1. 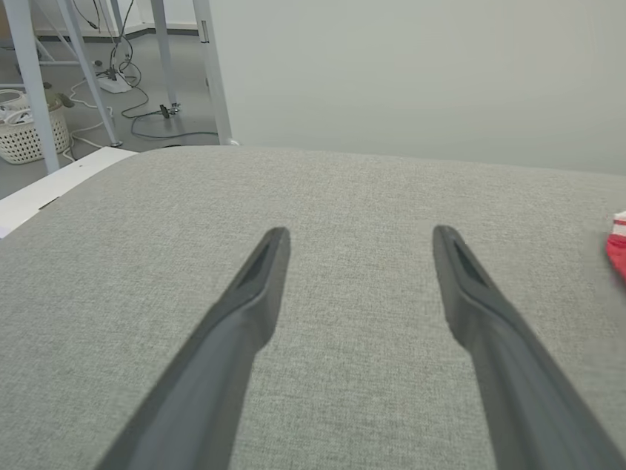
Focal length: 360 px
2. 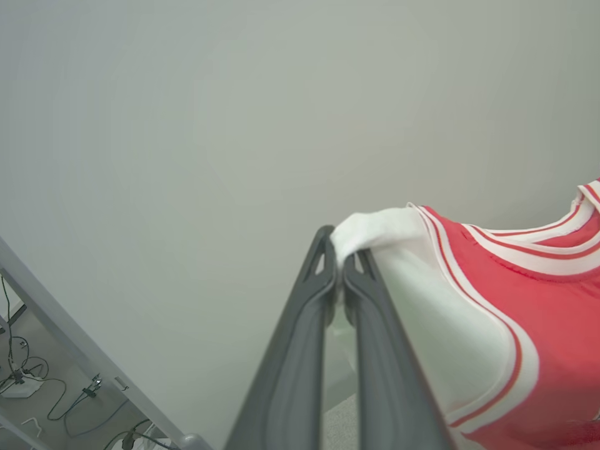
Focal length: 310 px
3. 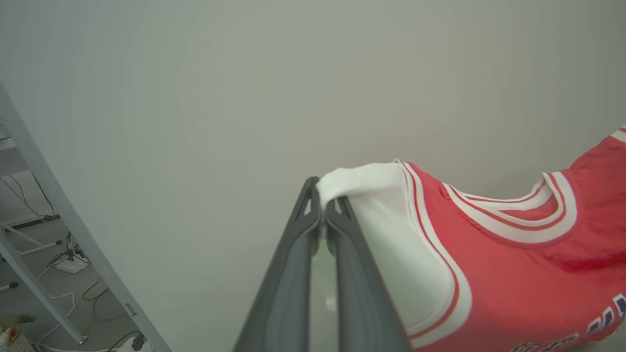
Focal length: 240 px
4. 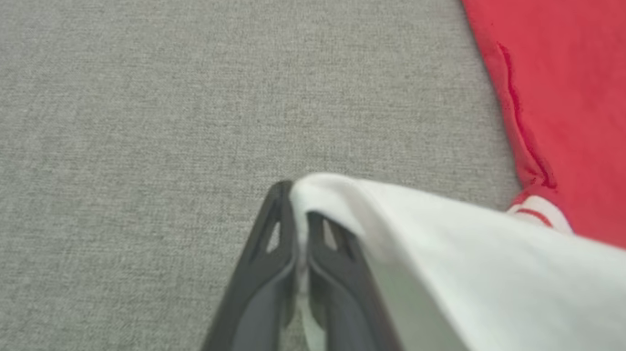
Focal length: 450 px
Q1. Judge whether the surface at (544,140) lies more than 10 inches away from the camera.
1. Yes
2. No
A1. 2

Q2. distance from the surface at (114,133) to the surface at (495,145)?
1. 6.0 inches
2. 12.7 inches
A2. 1

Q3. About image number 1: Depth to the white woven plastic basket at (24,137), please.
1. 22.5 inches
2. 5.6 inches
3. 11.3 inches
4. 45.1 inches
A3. 4

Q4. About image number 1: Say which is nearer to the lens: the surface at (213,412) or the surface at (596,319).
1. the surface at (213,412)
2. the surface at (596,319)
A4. 1

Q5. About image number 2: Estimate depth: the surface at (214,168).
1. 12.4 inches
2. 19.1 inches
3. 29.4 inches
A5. 2

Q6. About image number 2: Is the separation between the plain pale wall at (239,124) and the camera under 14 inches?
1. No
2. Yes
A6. 1

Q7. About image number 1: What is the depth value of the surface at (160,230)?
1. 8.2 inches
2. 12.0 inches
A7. 2

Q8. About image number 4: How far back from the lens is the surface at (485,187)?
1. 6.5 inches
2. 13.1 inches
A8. 1

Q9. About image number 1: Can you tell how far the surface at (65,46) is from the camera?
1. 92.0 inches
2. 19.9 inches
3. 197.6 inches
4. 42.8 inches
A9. 1

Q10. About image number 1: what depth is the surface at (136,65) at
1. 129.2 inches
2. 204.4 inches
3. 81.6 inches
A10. 3

